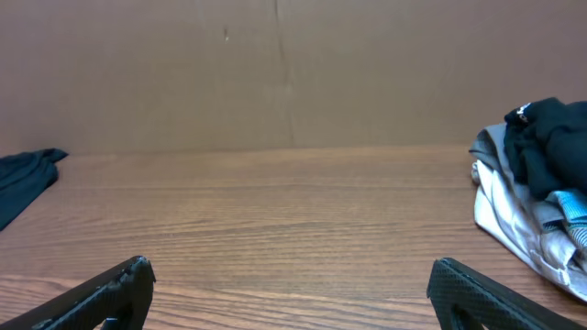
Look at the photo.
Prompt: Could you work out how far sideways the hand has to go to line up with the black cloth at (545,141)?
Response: 0.250 meters right

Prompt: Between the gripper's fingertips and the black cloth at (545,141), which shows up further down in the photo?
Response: the gripper's fingertips

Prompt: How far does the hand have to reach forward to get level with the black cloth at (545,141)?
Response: 0.204 meters

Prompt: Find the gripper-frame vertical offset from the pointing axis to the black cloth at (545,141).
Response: 0.030 meters down

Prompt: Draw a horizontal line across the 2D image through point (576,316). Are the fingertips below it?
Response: no

